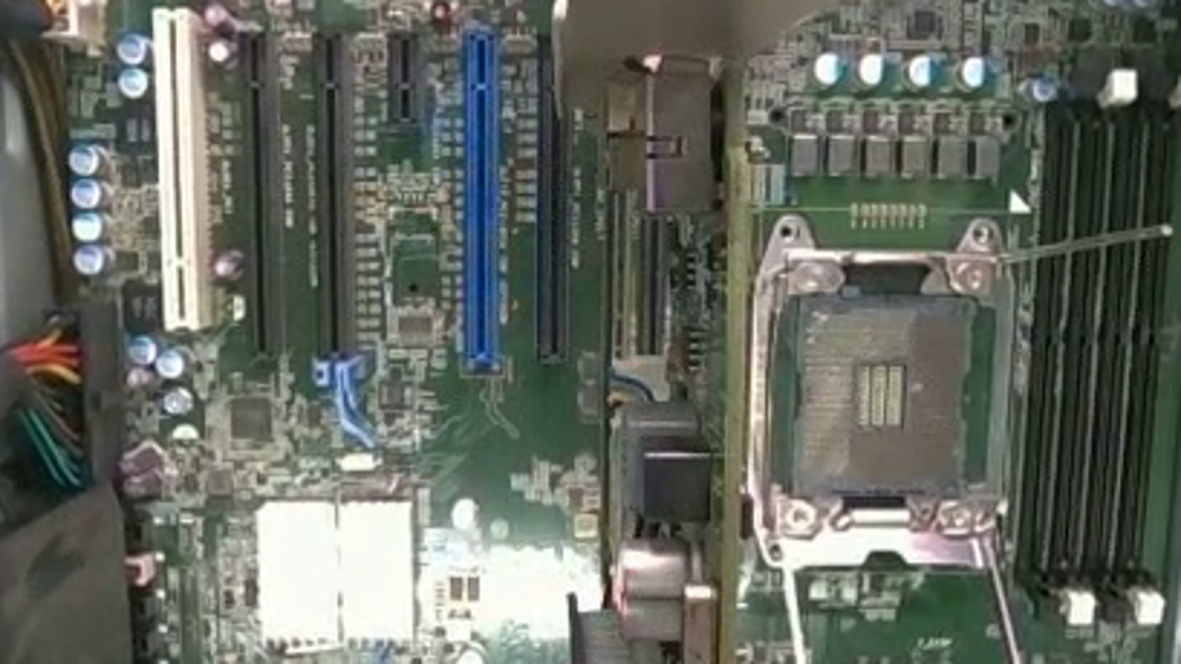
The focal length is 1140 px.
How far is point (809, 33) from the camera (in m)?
0.32
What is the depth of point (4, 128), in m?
0.30
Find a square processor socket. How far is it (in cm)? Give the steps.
Pixel: (879, 365)
Opposite edges: (880, 295), (880, 495)
Size in pixels = 495 - 295 = 200 px
Real size: about 5.8 cm
Distance from the camera = focal length * real size / size in pixels = 1140 * 5.8 / 200 = 33.1 cm
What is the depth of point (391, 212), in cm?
32.0
